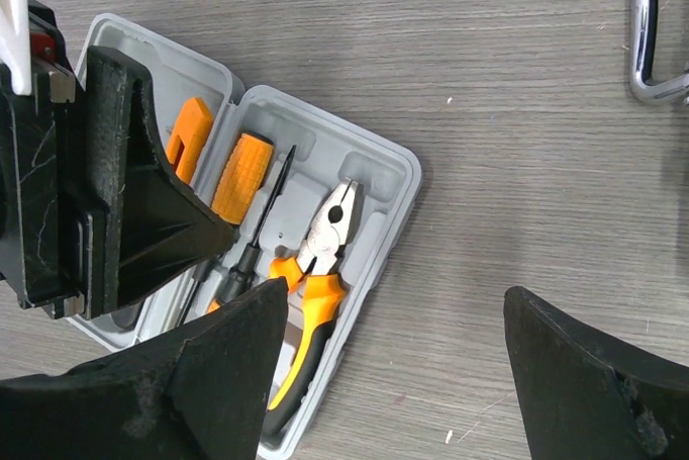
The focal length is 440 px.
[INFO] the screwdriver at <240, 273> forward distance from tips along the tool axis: 72mm
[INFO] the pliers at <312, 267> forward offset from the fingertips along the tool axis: 70mm
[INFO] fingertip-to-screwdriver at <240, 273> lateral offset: 95mm to the left
